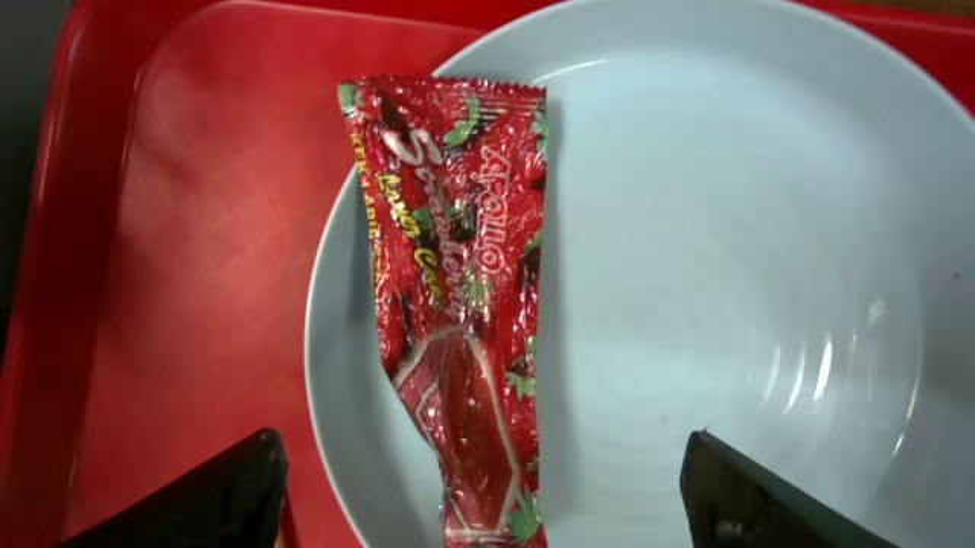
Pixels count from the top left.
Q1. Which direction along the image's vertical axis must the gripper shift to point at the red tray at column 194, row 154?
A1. Should be up.

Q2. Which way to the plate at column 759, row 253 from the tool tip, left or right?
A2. Looks like right.

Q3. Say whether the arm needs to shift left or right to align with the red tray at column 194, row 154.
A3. Left.

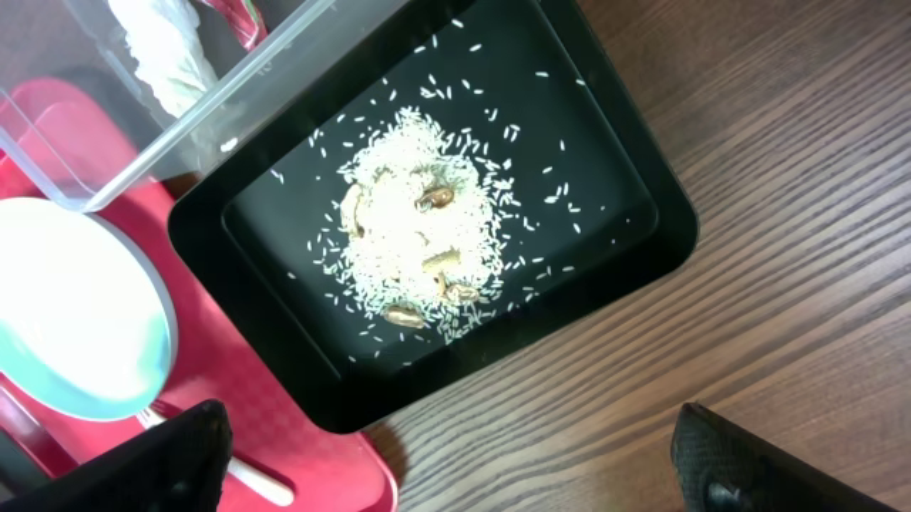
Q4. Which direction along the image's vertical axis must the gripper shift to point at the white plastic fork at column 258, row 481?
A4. Should be down.

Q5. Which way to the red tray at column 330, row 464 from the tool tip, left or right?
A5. Looks like left.

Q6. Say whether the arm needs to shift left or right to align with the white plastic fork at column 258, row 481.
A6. Left.

